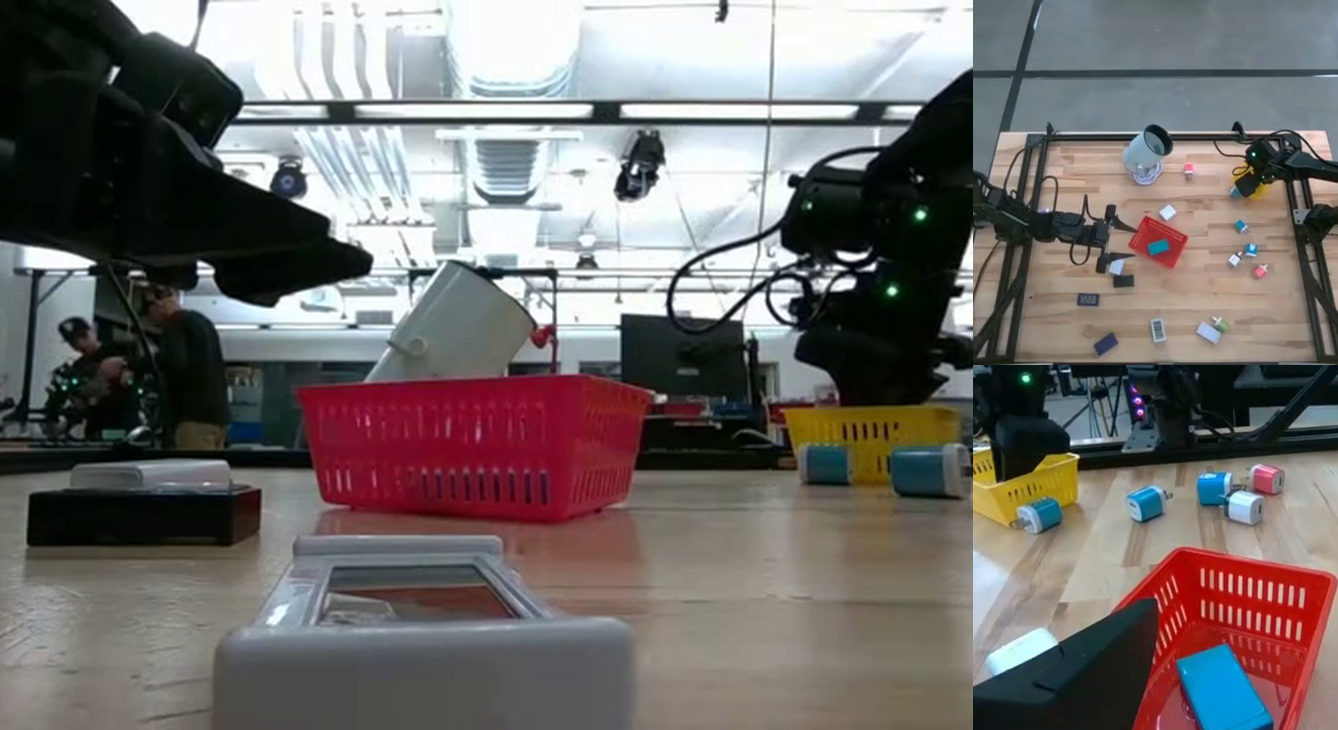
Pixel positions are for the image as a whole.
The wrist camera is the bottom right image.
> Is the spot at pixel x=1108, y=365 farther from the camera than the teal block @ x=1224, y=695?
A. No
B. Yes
B. Yes
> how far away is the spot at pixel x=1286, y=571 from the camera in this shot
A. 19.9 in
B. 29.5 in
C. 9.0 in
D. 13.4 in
C. 9.0 in
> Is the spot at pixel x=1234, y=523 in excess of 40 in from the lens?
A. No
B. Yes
A. No
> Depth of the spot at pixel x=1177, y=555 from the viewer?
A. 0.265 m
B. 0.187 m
A. 0.265 m
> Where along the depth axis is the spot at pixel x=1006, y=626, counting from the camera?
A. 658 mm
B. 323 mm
B. 323 mm
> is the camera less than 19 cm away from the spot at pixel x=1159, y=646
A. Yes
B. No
B. No
